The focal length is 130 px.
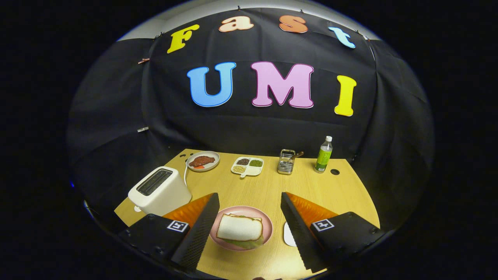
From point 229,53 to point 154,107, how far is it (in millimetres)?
756

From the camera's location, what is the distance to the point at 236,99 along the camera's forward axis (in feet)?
2.257

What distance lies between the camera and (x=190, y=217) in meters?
0.084

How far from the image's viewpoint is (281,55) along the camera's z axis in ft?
1.707

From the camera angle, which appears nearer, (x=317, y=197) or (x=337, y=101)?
(x=317, y=197)

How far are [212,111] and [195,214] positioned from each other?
754 millimetres

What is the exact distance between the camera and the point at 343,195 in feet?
1.331

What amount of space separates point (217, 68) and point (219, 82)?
11.2 cm

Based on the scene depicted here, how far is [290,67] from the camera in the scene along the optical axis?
54.8 cm

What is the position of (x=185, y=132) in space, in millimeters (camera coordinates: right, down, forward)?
(-497, -110, 854)

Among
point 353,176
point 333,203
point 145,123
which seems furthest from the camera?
point 145,123

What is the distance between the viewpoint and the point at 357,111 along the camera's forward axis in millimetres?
580

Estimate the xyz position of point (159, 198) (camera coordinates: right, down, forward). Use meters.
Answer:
(-0.271, 0.179, 0.264)

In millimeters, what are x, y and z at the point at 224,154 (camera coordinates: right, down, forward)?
(-182, 73, 815)

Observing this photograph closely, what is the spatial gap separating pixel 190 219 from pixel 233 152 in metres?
0.789

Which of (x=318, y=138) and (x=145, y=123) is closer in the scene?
(x=318, y=138)

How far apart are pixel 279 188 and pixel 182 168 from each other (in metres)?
0.548

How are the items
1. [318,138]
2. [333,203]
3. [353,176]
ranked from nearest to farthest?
[333,203], [353,176], [318,138]

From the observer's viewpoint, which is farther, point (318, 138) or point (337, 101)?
point (318, 138)

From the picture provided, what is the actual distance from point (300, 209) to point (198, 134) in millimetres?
875

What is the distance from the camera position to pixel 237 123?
2.486 ft

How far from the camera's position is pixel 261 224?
317 millimetres

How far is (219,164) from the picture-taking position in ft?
2.301
